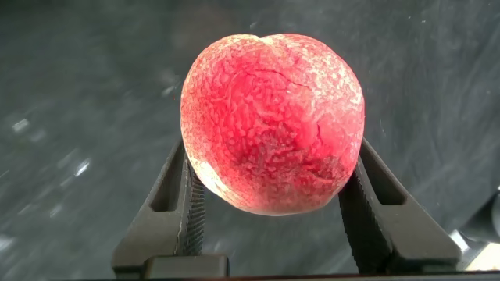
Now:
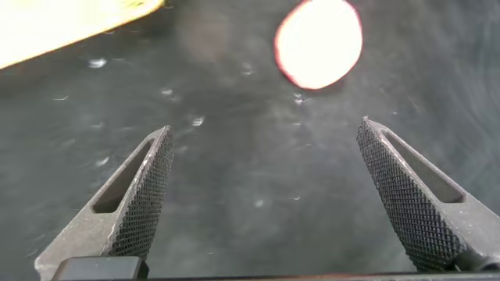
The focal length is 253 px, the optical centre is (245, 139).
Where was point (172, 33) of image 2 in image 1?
[18, 10]
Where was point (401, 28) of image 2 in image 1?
[403, 23]
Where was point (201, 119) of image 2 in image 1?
[84, 167]
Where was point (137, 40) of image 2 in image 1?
out of view
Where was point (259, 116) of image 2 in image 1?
hidden
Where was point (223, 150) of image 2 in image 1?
[119, 206]
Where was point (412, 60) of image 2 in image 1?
[400, 72]
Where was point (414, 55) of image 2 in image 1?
[404, 64]
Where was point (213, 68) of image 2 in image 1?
[107, 83]
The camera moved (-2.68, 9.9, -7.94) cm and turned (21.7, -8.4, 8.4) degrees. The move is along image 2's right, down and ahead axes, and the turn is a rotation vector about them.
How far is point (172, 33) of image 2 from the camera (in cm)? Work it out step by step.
Match in image 1: (18, 10)
Lens distortion: small
With the camera's turn undone = (18, 10) rotated by (-21.7, 8.4, -8.4) degrees = (85, 147)
Disparity in y = 147 − 33 = 114 px
Pixels from centre = 147 − 139 = 8 px
Depth = (focal length × move down − pixels from centre × move ahead) / disparity = (253 × 9.9 − 8 × (-7.94)) / 114 = (2504.7 − (-63.52)) / 114 = 2568.22 / 114 = 22.5 cm
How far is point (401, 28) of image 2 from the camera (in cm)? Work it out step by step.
Match in image 1: (403, 23)
Lens distortion: small
With the camera's turn undone = (403, 23) rotated by (-21.7, 8.4, -8.4) degrees = (426, 97)
Disparity in y = 97 − 28 = 69 px
Pixels from centre = 97 − 139 = -42 px
Depth = (focal length × move down − pixels from centre × move ahead) / disparity = (253 × 9.9 − (-42) × (-7.94)) / 69 = (2504.7 − 333.48) / 69 = 2171.22 / 69 = 31.5 cm
